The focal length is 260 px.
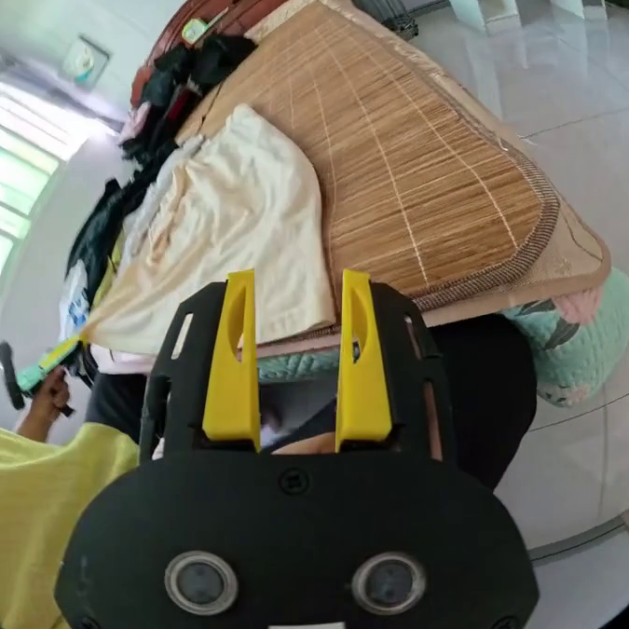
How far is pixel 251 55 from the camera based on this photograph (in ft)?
3.43

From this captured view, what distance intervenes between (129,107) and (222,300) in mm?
3195

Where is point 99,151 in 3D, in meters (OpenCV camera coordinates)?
(-2.140, -1.546, 1.662)

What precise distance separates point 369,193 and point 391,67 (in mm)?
325

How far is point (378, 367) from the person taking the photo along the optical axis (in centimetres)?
7.8

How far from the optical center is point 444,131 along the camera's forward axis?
0.23 m

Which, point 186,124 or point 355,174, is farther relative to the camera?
point 186,124

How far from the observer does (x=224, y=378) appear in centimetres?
7.2

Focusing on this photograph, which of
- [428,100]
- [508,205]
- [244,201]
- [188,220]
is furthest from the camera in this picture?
[188,220]

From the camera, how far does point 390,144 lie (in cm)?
27.7

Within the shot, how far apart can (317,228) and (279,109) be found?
46.0 cm

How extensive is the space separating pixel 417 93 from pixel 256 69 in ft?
3.33

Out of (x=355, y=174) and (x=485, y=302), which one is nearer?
(x=485, y=302)

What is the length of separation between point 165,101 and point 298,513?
79.93 inches

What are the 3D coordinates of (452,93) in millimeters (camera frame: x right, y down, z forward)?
(197, -294, 243)

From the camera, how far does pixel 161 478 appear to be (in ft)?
0.15

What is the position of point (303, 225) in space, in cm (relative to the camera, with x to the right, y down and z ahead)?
(-1.3, -10.7, 29.8)

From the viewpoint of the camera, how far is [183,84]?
3.786 ft

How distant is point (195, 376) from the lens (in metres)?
0.07

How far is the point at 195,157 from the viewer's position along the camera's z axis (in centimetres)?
71.7

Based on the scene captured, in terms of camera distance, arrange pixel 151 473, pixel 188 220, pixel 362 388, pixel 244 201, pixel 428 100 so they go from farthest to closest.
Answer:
pixel 188 220, pixel 244 201, pixel 428 100, pixel 362 388, pixel 151 473

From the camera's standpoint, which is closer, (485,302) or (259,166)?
(485,302)

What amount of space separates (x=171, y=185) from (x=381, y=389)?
0.95 meters
